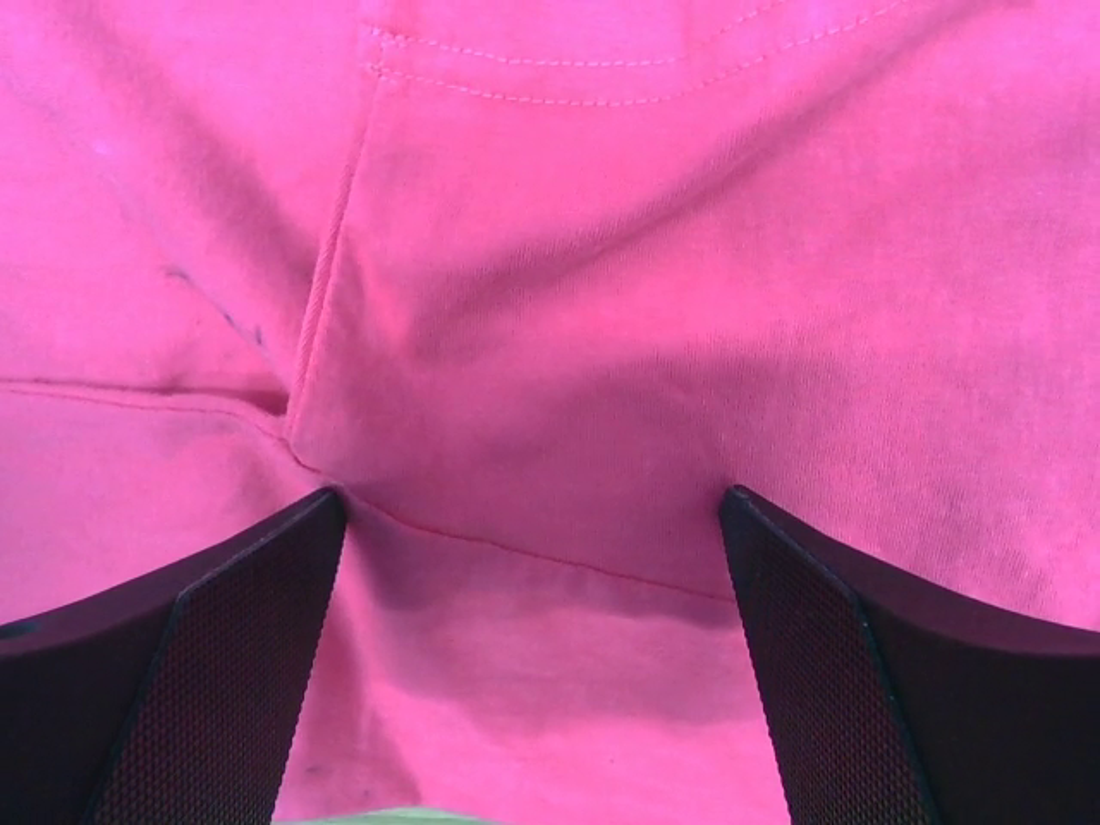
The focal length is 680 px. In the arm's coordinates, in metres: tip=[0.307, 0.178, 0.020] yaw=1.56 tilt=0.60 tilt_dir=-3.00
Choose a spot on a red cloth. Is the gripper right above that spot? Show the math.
Red cloth: pixel (528, 275)
Going straight down, the gripper lands at: (529, 499)
Error right in the image ≈ 0.000 m
Error up in the image ≈ 0.049 m
Image right, in the arm's axes = (cos(yaw), sin(yaw)) = (cos(1.56), sin(1.56)) = (0.011, 1.000)
Image up, in the arm's axes = (-sin(yaw), cos(yaw)) = (-1.000, 0.011)
Move = error right × image right + error up × image up = 0.000 × (0.011, 1.000) + 0.049 × (-1.000, 0.011) = (-0.049, 0.001) m
Goal = tip + move = (0.307, 0.178) + (-0.049, 0.001) = (0.258, 0.179) m
Length of the move = √((-0.049)² + 0.001²) = 0.049 m
Lined up (within 0.02 m)? 0.049 ≥ 0.02, so no
